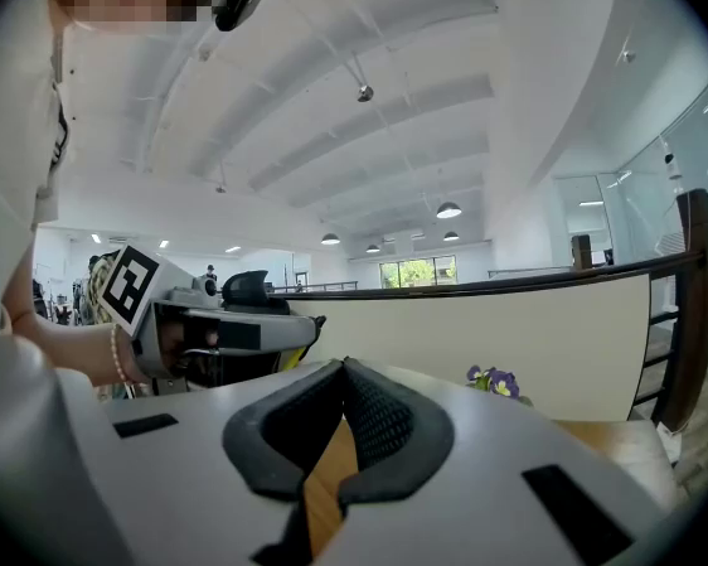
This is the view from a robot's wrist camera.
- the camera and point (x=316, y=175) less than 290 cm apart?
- no
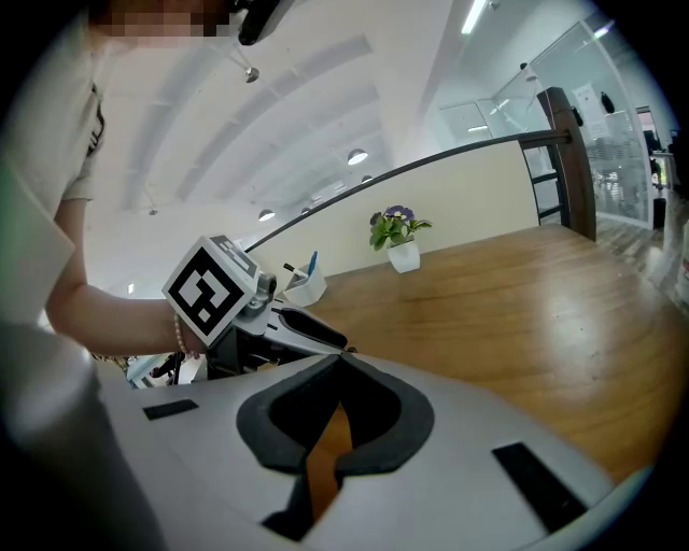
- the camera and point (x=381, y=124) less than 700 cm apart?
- yes
